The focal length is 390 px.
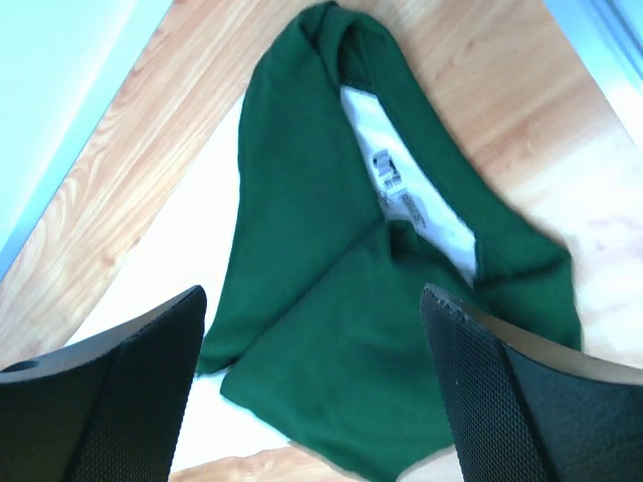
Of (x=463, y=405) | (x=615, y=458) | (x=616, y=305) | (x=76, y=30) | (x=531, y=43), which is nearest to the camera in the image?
(x=615, y=458)

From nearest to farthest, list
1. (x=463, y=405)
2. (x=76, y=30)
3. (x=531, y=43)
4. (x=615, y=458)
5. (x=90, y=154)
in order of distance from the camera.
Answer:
1. (x=615, y=458)
2. (x=463, y=405)
3. (x=531, y=43)
4. (x=76, y=30)
5. (x=90, y=154)

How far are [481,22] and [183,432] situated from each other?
46.8cm

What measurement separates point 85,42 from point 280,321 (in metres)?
0.244

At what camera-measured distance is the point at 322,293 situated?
0.842ft

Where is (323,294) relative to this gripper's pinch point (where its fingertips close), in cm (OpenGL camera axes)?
(0.5, -1.6, -10.7)

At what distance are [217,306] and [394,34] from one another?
0.249 metres

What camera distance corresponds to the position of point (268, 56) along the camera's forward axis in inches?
8.44

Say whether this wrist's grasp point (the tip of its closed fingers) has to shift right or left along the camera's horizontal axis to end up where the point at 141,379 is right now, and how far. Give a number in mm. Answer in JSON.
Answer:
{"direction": "left", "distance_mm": 41}

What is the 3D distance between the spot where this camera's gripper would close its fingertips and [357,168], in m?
0.106

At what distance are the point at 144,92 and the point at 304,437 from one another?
29.1cm

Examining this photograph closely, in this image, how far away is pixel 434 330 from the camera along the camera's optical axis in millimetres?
135

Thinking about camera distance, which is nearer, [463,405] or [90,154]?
[463,405]

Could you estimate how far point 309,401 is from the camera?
0.906 ft

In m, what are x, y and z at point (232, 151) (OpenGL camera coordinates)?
(-0.060, 0.062, -0.274)

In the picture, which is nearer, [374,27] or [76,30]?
[374,27]

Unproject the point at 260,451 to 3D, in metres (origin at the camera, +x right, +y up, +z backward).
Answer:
(-0.055, -0.209, -0.380)

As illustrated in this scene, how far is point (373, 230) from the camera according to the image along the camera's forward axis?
0.234m

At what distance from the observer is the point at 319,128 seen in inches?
8.99

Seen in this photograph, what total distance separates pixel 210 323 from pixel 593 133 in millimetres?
302

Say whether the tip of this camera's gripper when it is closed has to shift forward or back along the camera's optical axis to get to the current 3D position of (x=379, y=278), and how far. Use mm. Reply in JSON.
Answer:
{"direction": "forward", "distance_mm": 76}

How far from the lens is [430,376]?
0.755ft

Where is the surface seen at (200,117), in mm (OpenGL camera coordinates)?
(-84, 87, -278)

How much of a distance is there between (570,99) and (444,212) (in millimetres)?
79

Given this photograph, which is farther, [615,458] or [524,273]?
[524,273]

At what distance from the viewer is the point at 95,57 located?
292 mm

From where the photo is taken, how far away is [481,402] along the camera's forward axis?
0.096 meters
